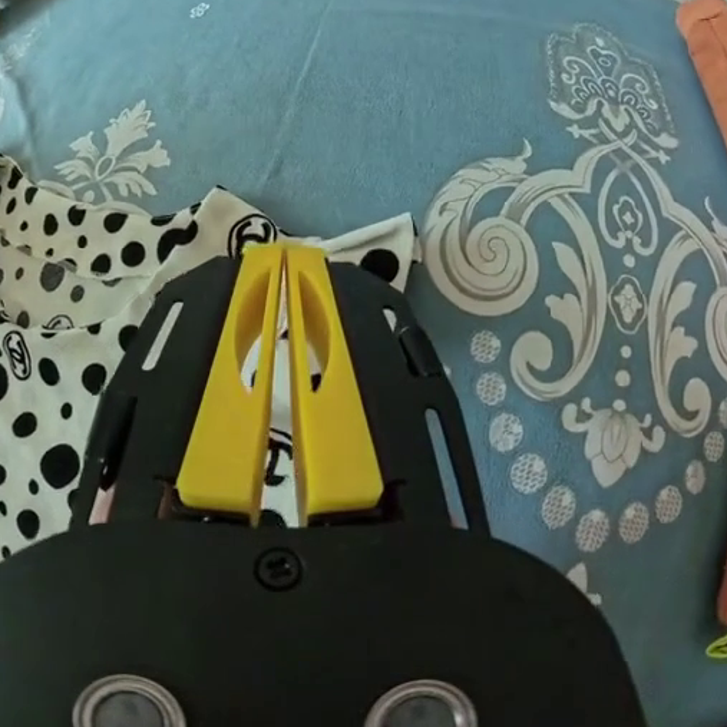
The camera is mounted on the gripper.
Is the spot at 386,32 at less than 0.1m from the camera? No.
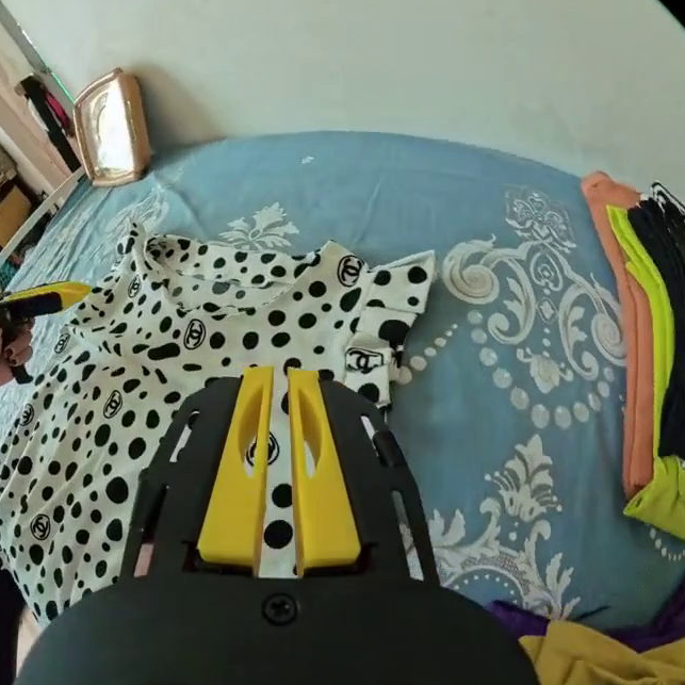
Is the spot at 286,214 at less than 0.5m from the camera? Yes.
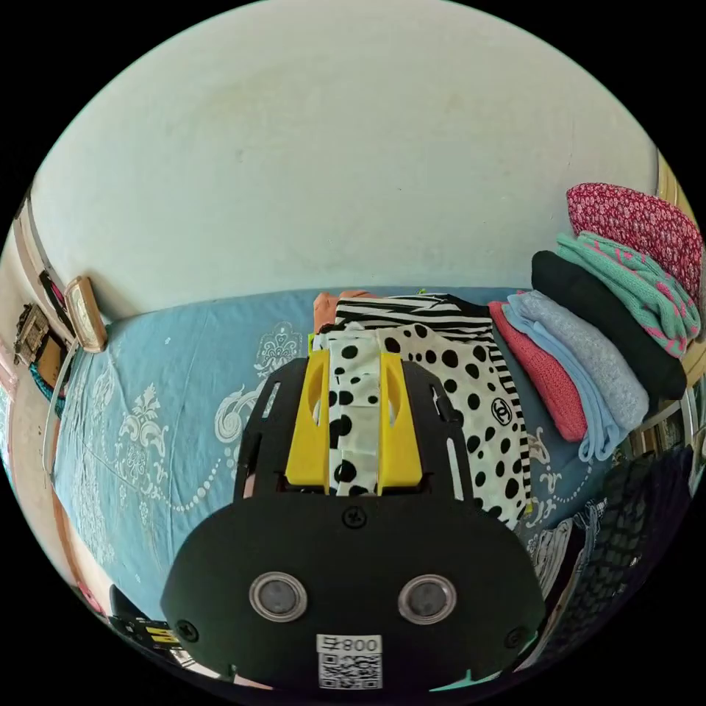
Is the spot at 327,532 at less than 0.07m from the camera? Yes.
